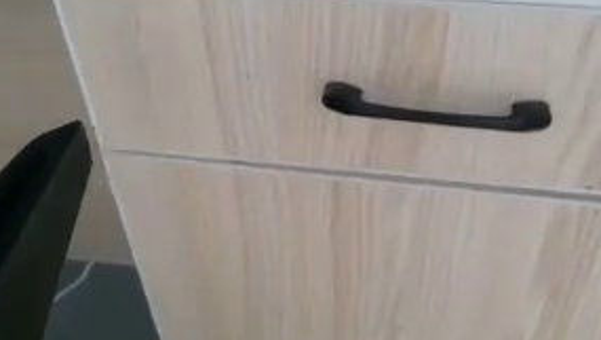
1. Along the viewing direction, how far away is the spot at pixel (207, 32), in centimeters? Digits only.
40.2
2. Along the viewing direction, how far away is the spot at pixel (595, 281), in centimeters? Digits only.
51.8
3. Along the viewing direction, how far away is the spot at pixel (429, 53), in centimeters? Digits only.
39.1
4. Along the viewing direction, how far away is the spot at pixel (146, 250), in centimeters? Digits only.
56.7
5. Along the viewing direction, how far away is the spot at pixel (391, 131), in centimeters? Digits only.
43.6
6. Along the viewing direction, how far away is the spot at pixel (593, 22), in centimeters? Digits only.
36.0
